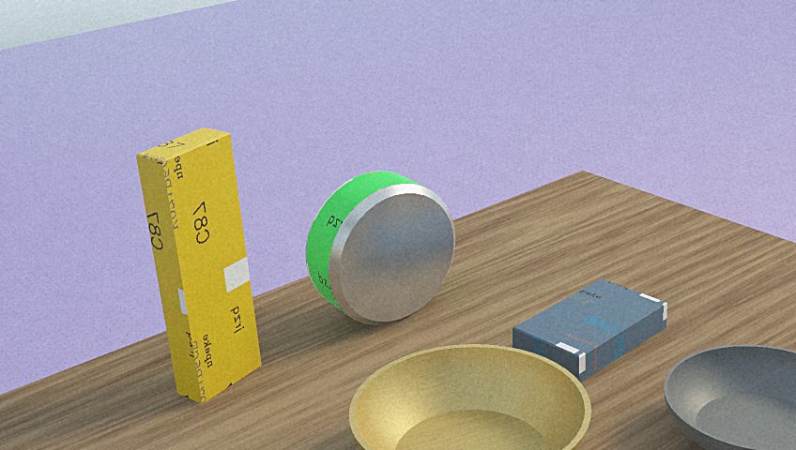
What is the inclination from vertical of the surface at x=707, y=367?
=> 30°
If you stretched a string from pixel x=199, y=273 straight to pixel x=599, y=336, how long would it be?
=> 20.9 centimetres
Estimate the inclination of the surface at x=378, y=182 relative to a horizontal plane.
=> 1°
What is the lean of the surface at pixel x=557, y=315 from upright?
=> 90°
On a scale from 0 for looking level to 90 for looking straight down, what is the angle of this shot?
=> 24°
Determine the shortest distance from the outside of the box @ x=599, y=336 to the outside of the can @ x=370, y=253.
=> 6.4 centimetres
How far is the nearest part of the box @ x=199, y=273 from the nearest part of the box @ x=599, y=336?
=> 13.7 centimetres
